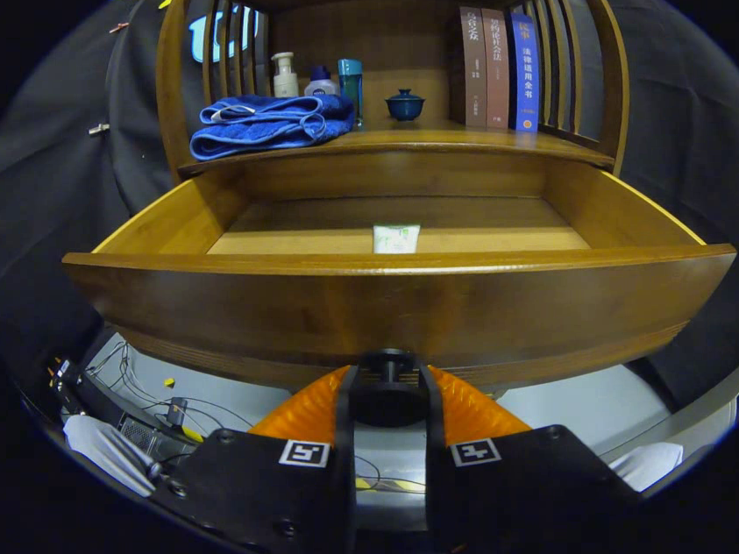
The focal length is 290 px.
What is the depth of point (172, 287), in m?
0.121
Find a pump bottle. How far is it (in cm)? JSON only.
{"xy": [285, 76], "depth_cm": 38.9}
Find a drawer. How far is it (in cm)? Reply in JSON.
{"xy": [394, 302], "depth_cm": 12.1}
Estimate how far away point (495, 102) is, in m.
0.385
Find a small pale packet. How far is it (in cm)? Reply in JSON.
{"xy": [395, 238], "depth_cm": 31.6}
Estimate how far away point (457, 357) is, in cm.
14.2
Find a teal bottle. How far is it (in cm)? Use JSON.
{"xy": [351, 79], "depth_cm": 39.1}
